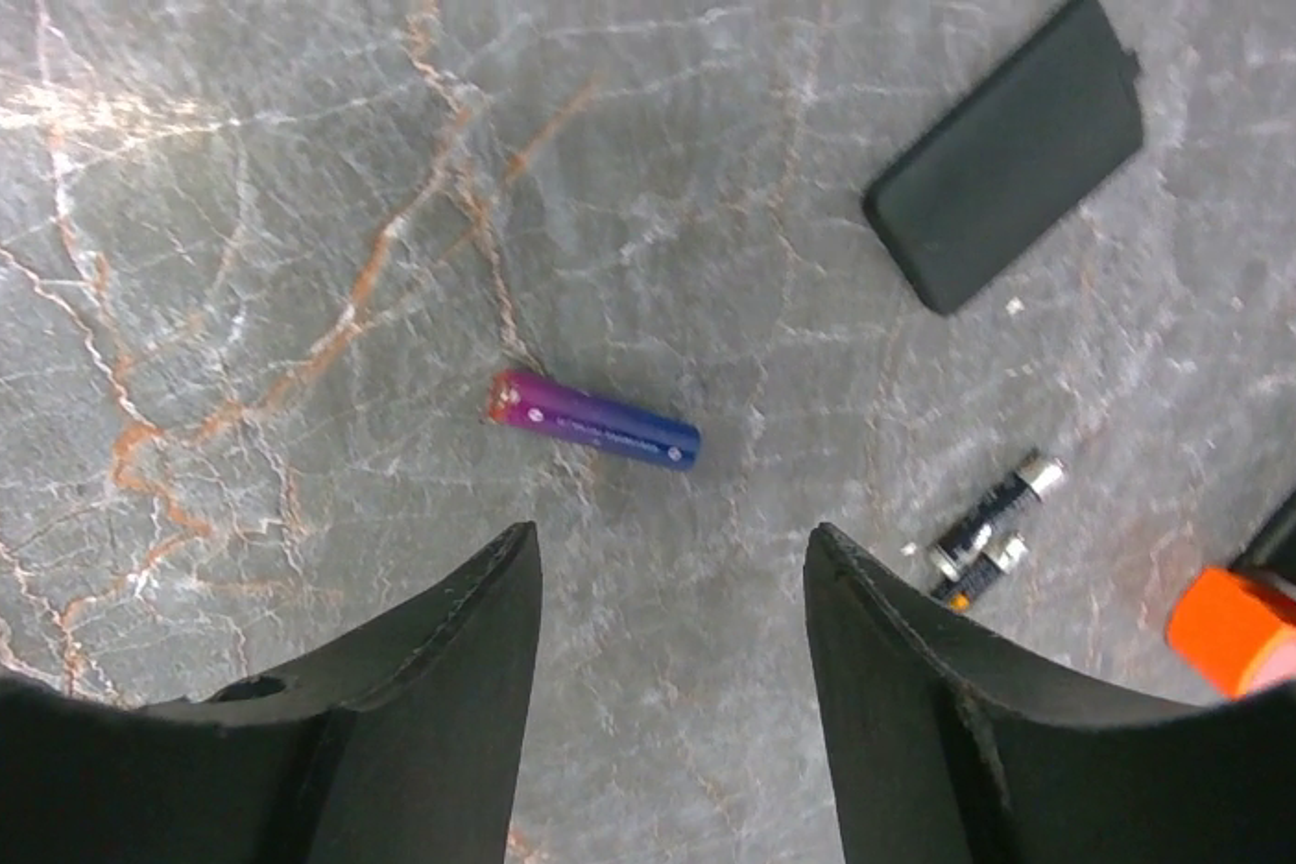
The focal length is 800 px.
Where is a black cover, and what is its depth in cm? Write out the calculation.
Pixel: (1040, 130)
Edge pixels: (899, 264), (1126, 53)
Size in the image = sqrt((1126 - 899)**2 + (264 - 53)**2) = 310 px
Physical size ~ 5.9 cm
Distance = focal length * physical size / size in the image = 800 * 5.9 / 310 = 15.2 cm
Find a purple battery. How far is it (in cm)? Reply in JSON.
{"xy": [536, 405], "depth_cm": 15.2}
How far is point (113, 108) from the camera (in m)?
0.112
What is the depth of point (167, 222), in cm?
12.1
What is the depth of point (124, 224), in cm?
12.0
